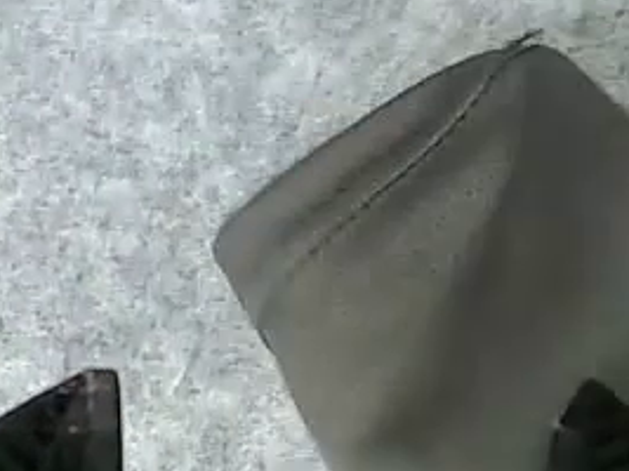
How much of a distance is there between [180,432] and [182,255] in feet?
0.107

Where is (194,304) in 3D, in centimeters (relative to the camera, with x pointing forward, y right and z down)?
(18.9, -2.1, 1.2)

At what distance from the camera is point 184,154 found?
0.603ft

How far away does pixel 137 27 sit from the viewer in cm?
17.9

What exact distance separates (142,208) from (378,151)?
42 millimetres

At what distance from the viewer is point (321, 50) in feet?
0.595

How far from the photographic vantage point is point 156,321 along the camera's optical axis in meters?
0.189

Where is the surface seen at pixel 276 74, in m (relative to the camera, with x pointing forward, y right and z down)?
(0.182, -0.006, -0.027)

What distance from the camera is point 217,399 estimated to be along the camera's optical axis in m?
0.193

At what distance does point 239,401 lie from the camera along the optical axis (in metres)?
0.193

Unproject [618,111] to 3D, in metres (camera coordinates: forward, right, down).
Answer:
(0.175, 0.046, -0.019)

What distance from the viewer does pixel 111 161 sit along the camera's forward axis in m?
0.184

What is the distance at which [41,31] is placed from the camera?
179mm

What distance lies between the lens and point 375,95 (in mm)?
183

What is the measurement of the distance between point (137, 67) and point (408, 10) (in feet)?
0.151
